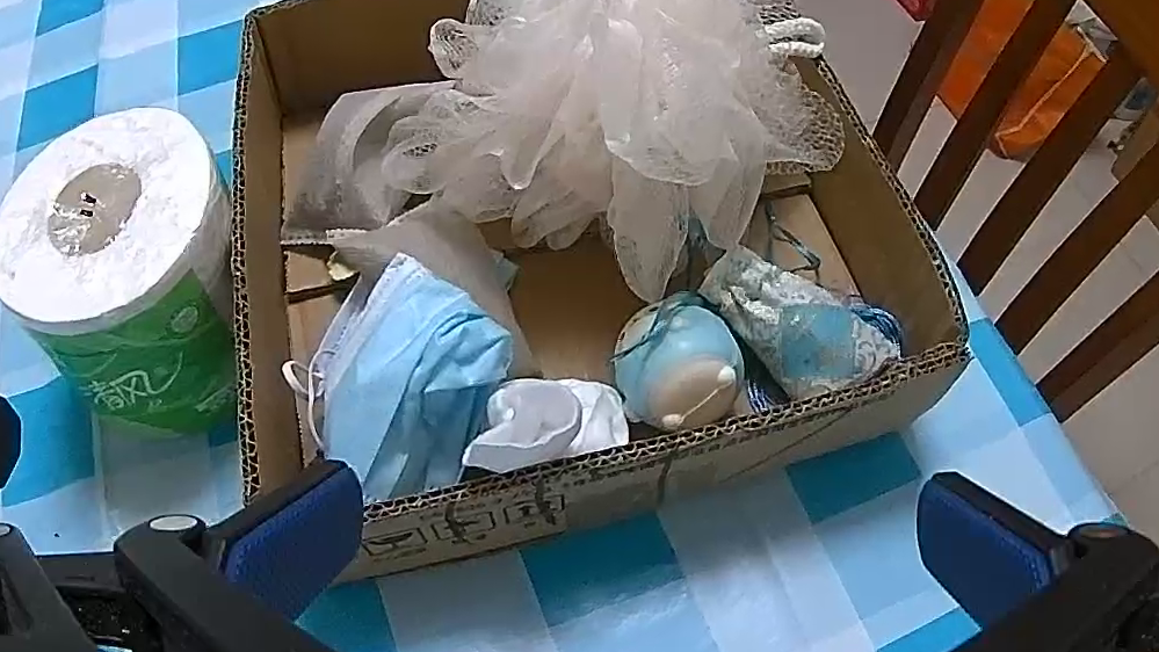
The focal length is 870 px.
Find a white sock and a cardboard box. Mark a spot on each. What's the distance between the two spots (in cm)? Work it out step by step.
White sock: pixel (547, 426), depth: about 25.4 cm
Cardboard box: pixel (628, 478), depth: about 27.7 cm
Gap in the image plane: about 3.2 cm
Depth gap = 27.7 - 25.4 = 2.3 cm
Distance = sqrt(gap in the image plane^2 + depth gap^2) = sqrt(3.2^2 + 2.3^2) = 3.9 cm
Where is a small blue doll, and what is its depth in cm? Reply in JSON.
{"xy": [680, 368], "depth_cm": 30.0}
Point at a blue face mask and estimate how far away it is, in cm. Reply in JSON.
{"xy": [407, 374], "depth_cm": 26.5}
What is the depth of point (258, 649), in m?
0.064
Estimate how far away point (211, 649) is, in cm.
6.4
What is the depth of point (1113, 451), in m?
1.192
